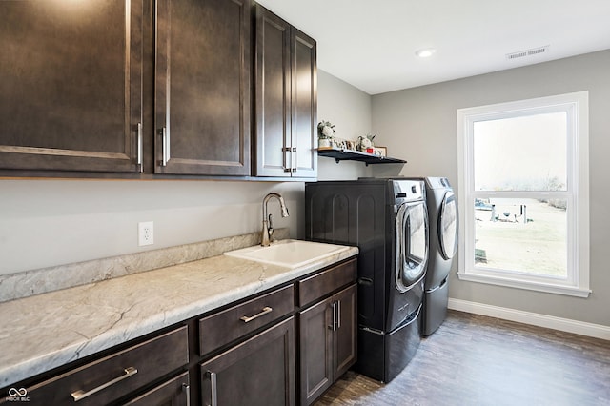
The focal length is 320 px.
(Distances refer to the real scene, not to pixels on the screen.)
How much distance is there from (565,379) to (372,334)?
4.42 feet

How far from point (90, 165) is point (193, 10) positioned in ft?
2.86

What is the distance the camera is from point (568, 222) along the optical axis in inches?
116

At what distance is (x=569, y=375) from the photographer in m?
2.26

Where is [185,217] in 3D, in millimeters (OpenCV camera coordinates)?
(-699, 86, 1896)

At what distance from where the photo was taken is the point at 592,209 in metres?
2.81

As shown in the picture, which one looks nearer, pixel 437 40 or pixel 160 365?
pixel 160 365

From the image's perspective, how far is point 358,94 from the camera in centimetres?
371

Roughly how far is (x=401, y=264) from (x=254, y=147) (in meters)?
1.28

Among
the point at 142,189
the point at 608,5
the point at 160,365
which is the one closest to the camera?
the point at 160,365

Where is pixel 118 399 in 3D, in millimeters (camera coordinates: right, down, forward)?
(-558, 589, 972)

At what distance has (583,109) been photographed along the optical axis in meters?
2.81

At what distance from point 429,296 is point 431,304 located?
0.09 metres

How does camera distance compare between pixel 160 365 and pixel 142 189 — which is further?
pixel 142 189

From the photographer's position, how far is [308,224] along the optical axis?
2607mm

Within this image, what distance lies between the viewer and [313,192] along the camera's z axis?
2.58 meters

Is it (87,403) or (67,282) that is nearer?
(87,403)

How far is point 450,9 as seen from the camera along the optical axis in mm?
2043

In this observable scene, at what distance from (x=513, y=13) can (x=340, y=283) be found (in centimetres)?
209

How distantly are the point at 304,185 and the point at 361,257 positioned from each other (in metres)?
0.83

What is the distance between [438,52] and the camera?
271 cm

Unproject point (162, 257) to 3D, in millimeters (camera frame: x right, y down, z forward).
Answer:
(-762, 293, 1734)

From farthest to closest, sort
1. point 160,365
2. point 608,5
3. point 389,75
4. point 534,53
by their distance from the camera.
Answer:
point 389,75
point 534,53
point 608,5
point 160,365
